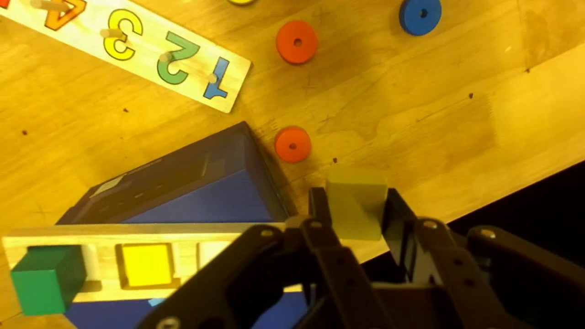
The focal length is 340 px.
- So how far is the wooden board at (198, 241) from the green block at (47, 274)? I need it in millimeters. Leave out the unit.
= 85
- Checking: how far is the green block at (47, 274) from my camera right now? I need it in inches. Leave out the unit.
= 7.6
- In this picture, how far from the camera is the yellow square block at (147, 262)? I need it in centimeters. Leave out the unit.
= 22.5
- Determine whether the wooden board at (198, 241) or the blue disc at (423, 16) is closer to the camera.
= wooden board
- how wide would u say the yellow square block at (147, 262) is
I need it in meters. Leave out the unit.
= 0.030
